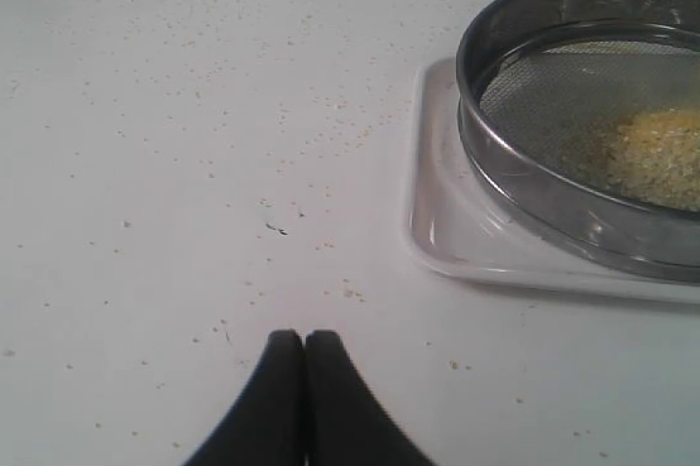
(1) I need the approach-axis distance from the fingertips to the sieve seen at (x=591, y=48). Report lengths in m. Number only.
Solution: 0.316
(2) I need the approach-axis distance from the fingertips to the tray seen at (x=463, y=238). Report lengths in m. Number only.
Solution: 0.188
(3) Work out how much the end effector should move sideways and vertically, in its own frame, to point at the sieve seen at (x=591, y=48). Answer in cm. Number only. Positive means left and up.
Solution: (-19.1, 2.8)
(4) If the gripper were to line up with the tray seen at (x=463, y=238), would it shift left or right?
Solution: right
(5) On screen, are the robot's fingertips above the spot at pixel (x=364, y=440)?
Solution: yes
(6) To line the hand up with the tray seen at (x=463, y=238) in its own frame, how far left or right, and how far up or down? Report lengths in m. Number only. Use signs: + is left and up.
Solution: (-0.083, -0.051)
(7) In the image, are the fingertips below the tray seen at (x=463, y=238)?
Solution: yes
